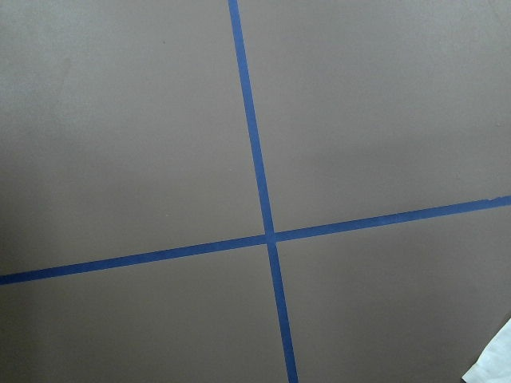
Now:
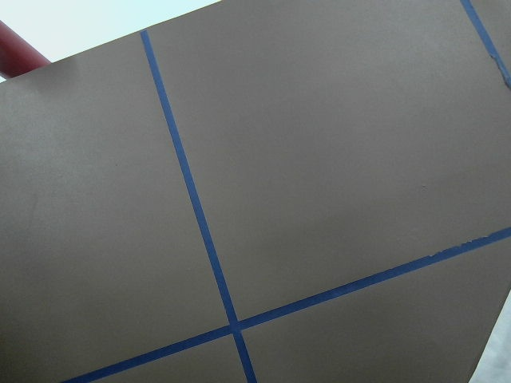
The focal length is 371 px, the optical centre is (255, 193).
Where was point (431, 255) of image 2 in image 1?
[490, 199]
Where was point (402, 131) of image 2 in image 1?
[488, 61]
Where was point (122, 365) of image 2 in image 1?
[145, 257]
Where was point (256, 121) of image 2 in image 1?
[330, 21]
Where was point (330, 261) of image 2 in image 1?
[383, 187]
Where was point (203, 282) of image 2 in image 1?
[243, 187]
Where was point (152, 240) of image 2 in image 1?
[194, 132]
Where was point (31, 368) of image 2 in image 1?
[45, 245]
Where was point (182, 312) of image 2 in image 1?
[216, 213]
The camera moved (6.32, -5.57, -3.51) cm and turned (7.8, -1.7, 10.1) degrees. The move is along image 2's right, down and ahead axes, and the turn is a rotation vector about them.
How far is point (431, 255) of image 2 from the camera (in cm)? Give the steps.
Same point in image 1: (490, 199)
Lens distortion: small
Without the rotation = (490, 199) rotated by (-7.8, 1.7, -10.1) degrees = (508, 207)
Parallax in x = 508 - 431 = 77 px
Pixels from centre = 508 - 255 = 253 px
Depth = (focal length * move right - pixels from centre * move ahead) / parallax = (371 * 6.32 - 253 * (-3.51)) / 77 = (2344.72 - (-888.03)) / 77 = 3232.75 / 77 = 42.0 cm
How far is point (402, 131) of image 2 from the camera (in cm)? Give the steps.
Same point in image 1: (488, 61)
Lens distortion: small
Without the rotation = (488, 61) rotated by (-7.8, 1.7, -10.1) degrees = (471, 76)
Parallax in x = 471 - 402 = 69 px
Pixels from centre = 471 - 255 = 216 px
Depth = (focal length * move right - pixels from centre * move ahead) / parallax = (371 * 6.32 - 216 * (-3.51)) / 69 = (2344.72 - (-758.16)) / 69 = 3102.88 / 69 = 45.0 cm
